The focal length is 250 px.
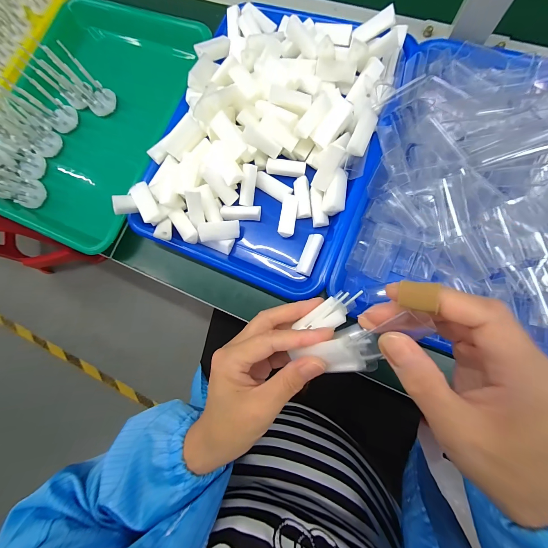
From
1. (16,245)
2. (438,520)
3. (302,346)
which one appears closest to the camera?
(302,346)

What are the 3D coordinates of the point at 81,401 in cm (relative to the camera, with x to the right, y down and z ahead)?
(-73.1, 48.5, 95.0)

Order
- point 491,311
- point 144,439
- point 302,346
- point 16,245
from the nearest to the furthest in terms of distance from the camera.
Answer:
1. point 491,311
2. point 302,346
3. point 144,439
4. point 16,245

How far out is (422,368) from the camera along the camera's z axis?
0.14 m

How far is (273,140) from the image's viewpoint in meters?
0.28

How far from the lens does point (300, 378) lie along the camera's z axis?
19.3cm

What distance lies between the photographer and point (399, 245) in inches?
10.78

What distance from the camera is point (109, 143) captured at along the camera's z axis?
41.4 cm

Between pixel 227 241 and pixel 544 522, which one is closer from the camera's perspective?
pixel 544 522

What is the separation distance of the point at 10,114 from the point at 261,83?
321mm

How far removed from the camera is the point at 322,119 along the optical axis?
0.27 metres

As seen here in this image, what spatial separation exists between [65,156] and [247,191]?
28.4 centimetres

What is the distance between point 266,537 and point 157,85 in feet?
2.22

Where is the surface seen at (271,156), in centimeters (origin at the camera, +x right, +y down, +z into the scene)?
(-0.3, -13.7, 29.1)

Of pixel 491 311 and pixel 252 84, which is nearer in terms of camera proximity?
pixel 491 311

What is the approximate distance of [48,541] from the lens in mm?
193

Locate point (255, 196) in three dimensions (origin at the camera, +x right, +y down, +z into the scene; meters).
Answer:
(-0.022, -0.094, 0.304)

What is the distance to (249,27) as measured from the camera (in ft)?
1.03

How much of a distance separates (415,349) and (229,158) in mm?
255

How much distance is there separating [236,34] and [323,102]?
16.6 cm

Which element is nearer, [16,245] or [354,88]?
[354,88]

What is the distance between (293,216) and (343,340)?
6.21 inches

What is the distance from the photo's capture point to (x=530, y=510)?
13.6cm
